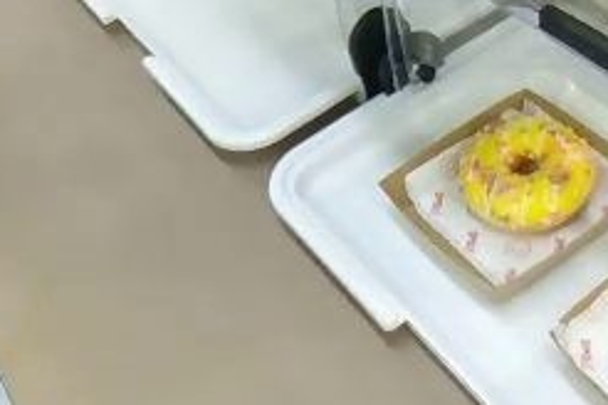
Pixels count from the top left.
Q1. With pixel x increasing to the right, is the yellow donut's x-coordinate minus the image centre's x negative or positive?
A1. Positive

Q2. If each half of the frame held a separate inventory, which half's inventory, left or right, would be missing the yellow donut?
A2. Left

